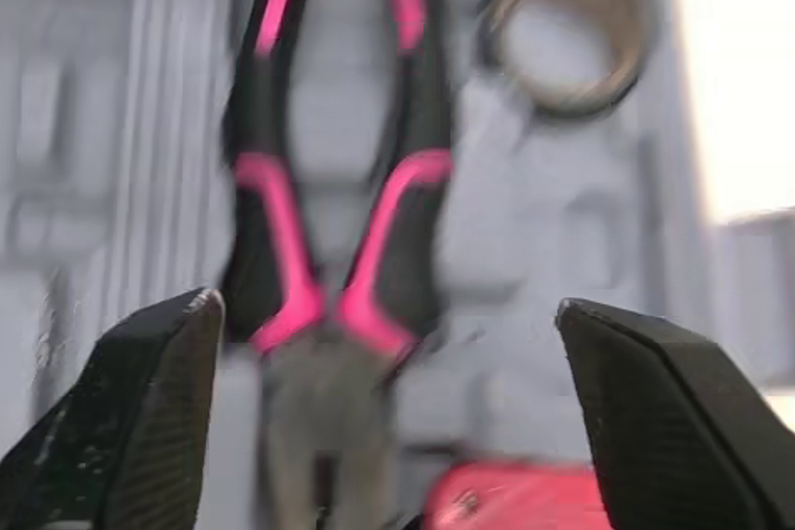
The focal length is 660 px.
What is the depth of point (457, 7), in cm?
17.2
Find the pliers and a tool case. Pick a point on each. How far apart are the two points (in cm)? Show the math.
Pliers: at (333, 358), depth ≈ 14.1 cm
Tool case: at (39, 194), depth ≈ 15.1 cm
Gap in the image plane ≈ 7.8 cm
Depth gap = 15.1 - 14.1 = 1.0 cm
Total distance = sqrt(gap in the image plane^2 + depth gap^2) = sqrt(7.8^2 + 1.0^2) = 7.9 cm
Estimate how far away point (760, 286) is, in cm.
14.4
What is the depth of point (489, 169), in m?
0.161
